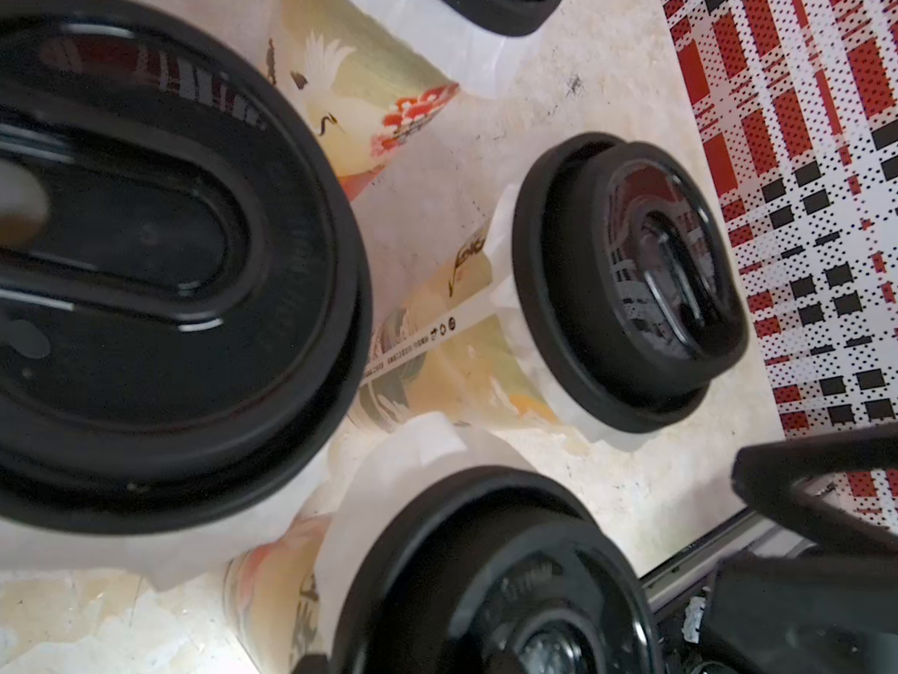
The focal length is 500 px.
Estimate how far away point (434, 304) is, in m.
0.193
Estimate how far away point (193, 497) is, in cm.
8.2
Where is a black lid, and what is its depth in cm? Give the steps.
Pixel: (630, 303)
Edges: (572, 139), (676, 420)
Size in the image = sqrt((676 - 572)^2 + (420 - 139)^2) = 300 px
Real size ≈ 8.5 cm
Distance from the camera = focal length * real size / size in the image = 500 * 8.5 / 300 = 14.2 cm
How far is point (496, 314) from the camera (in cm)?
15.6
